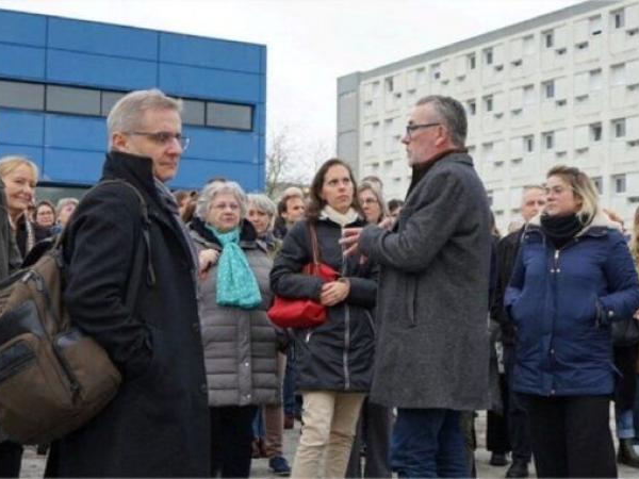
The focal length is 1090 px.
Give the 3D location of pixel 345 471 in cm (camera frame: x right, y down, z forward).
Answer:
(17, 151, 708)

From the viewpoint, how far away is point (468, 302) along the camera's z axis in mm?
5168

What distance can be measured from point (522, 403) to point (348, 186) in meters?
1.73

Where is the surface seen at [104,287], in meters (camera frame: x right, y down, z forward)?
(-0.77, 0.17, 3.93)

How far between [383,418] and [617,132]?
72.7m

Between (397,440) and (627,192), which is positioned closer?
(397,440)

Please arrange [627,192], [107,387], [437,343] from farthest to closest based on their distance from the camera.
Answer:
[627,192] → [437,343] → [107,387]

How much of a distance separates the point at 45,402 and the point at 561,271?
340 cm

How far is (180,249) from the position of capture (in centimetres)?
427

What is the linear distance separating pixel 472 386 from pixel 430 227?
0.78 meters

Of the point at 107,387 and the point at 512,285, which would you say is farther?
the point at 512,285

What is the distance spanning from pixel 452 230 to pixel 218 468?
2.83 metres

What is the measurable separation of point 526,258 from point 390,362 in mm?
1686

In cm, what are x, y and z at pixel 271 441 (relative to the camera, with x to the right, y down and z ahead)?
(-40, 165, 888)

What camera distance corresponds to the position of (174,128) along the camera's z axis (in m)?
4.36

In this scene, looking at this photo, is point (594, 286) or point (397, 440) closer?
point (397, 440)

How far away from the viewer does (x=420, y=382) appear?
5092 millimetres

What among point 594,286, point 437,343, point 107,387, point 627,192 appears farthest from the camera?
point 627,192

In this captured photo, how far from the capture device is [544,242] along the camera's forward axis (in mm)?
6422

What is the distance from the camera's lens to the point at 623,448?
924 centimetres

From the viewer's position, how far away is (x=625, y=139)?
75.7m

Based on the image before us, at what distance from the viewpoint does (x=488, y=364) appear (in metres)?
5.26

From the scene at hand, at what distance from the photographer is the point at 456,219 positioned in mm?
5145
